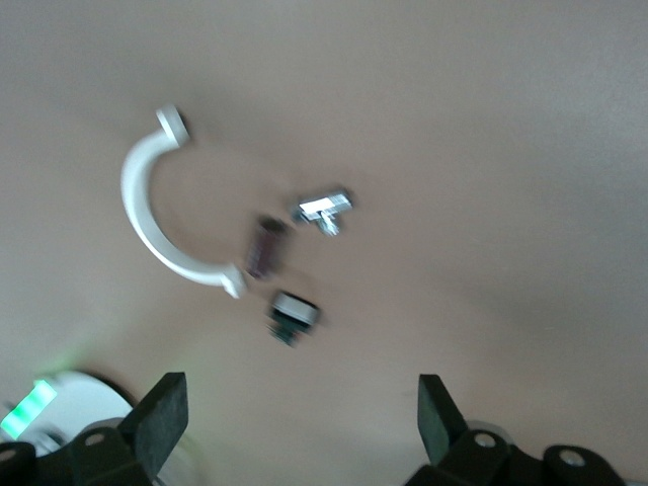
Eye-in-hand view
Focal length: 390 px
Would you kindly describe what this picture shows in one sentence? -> A robot's dark gripper fingers are open above a plain, light surface with a curved white piece and a few small, blurry objects on it, and part of a white item with a green glow at the lower left.
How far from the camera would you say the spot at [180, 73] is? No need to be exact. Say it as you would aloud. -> Three hundred fifty-three millimetres.
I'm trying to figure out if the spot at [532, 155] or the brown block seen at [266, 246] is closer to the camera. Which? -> The spot at [532, 155].
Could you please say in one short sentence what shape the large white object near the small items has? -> It is curved like a letter C.
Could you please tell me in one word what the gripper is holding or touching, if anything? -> Nothing
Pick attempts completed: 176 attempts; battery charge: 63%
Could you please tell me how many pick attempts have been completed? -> 176 attempts
